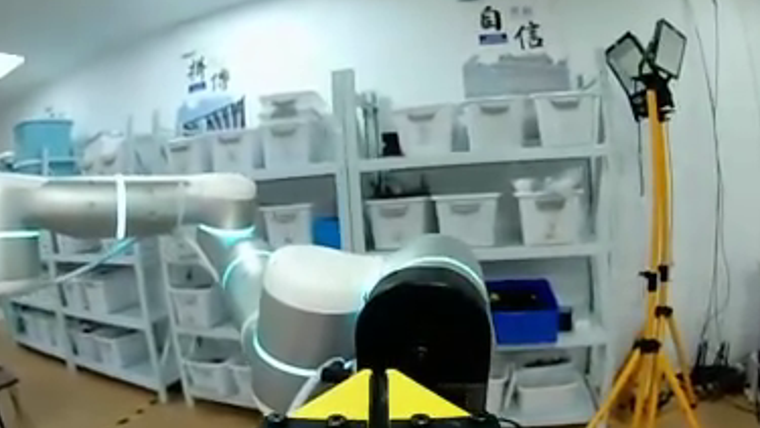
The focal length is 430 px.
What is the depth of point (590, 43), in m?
2.05
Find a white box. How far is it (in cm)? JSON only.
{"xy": [469, 214], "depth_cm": 180.4}
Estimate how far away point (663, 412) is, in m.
1.73
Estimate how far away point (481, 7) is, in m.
2.19
